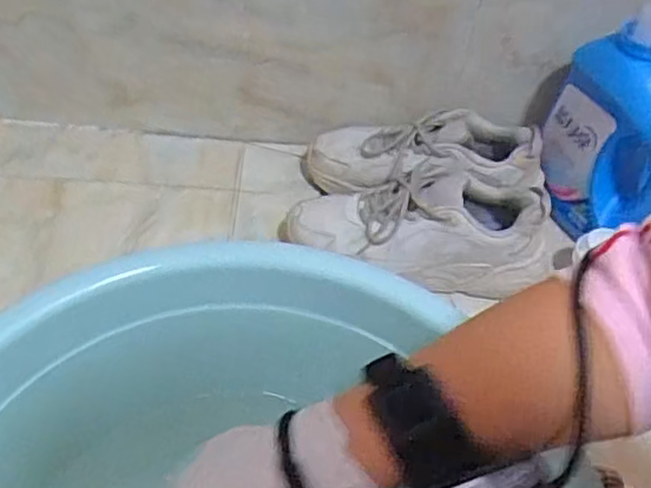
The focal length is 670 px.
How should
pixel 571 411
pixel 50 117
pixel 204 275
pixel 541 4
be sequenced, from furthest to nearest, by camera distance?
pixel 50 117, pixel 541 4, pixel 204 275, pixel 571 411

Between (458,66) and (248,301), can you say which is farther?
(458,66)

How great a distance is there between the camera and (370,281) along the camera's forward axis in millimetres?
517

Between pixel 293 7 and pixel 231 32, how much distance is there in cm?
7.6

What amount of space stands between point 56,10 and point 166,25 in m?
0.12

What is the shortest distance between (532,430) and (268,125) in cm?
61.2

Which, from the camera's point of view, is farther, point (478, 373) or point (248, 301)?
point (248, 301)

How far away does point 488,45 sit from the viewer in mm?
778

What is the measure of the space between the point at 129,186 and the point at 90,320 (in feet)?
1.16

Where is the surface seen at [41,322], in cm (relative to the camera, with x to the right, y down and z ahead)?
(-20.0, 5.5, 46.6)

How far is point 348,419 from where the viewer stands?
0.33 m

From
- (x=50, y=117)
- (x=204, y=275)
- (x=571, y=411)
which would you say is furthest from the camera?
(x=50, y=117)

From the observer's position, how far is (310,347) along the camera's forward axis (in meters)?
0.56

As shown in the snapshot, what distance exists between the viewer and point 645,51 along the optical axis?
2.226ft

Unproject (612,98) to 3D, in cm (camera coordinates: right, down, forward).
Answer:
(30.0, -15.2, 71.1)

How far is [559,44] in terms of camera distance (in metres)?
0.77

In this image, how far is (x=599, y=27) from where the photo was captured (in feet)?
2.47

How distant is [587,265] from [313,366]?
0.956 feet

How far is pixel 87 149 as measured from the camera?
2.751 feet

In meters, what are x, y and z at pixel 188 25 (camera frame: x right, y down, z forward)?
(-0.154, -0.245, 0.748)

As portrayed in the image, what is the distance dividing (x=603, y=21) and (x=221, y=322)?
0.54 m

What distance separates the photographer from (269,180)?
2.734 ft

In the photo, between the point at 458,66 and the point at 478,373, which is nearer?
the point at 478,373
